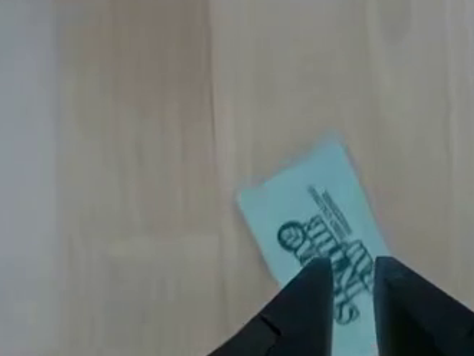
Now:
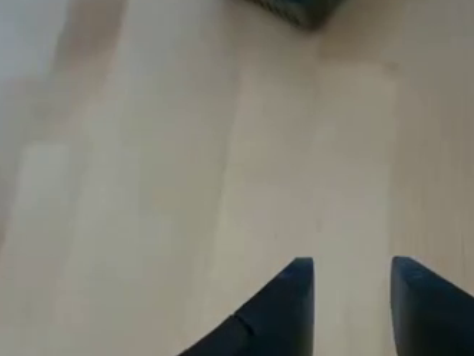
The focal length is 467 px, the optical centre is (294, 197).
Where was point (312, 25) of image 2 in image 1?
out of view
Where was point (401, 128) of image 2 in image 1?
out of view
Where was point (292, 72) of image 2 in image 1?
out of view
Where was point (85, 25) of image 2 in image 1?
out of view
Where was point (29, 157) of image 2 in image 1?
out of view
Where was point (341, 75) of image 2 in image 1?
out of view
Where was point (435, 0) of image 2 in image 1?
out of view
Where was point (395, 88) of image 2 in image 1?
out of view
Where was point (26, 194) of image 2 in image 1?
out of view
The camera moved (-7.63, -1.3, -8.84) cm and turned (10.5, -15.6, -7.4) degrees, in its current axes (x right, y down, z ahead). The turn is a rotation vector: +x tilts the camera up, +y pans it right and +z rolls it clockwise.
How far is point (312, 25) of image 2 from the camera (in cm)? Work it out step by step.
In image 1: out of view, so can't triangulate
Depth ≈ 27.6 cm
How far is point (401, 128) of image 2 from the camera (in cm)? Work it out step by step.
In image 1: out of view, so can't triangulate
Depth ≈ 25.2 cm
